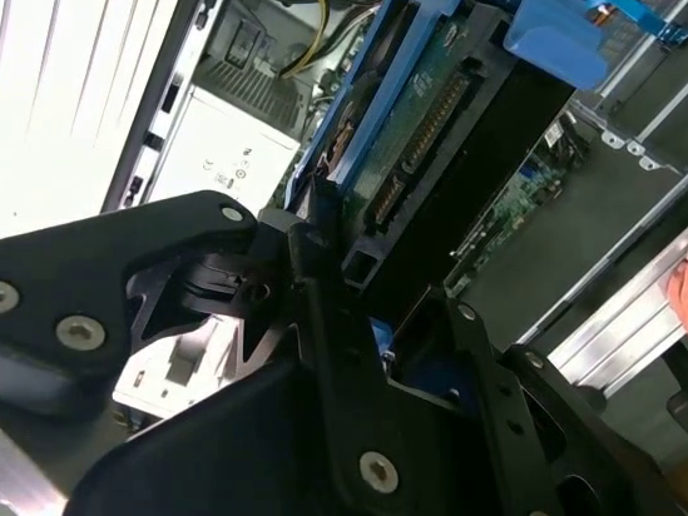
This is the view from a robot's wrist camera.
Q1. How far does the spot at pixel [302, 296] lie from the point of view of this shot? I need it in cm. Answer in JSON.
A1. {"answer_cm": 9.3}

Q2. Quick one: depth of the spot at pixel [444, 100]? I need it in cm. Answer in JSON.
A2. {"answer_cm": 10.6}

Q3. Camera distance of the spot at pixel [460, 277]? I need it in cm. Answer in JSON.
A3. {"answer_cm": 55.4}

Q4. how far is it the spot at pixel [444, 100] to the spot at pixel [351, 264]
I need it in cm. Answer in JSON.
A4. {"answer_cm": 4.3}

